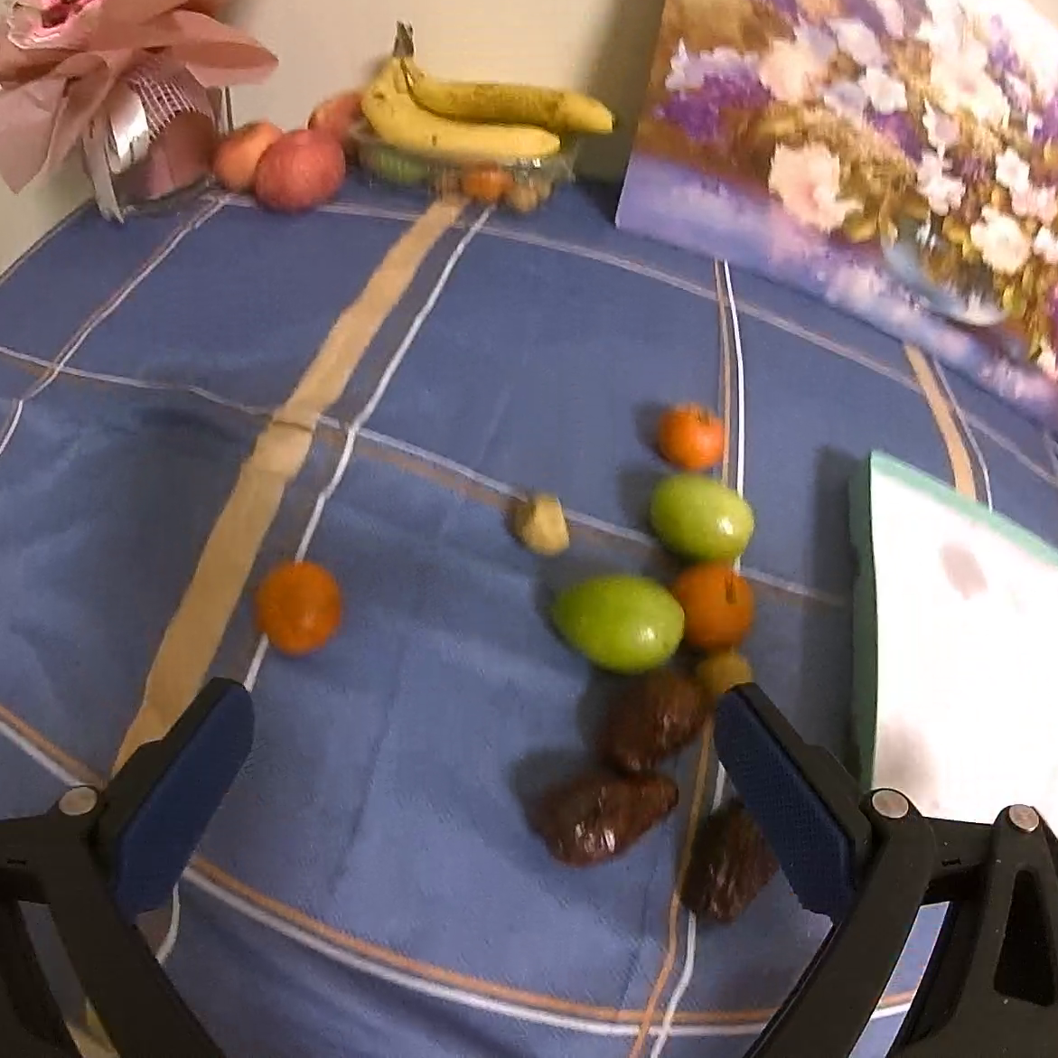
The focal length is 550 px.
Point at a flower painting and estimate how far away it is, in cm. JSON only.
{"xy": [864, 122], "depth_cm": 27.2}
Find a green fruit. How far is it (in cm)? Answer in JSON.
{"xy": [628, 623], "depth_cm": 20.4}
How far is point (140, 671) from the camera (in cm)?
20.2
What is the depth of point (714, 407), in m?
0.305
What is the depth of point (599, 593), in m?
0.211
